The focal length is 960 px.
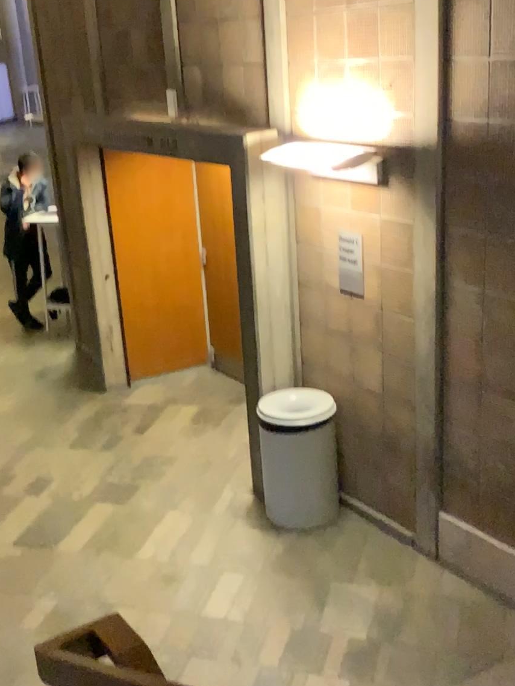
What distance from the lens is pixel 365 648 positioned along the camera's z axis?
15.1 ft

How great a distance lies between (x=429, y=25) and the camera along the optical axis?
4388 mm

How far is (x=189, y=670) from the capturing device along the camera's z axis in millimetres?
4453

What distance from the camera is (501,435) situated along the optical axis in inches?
184
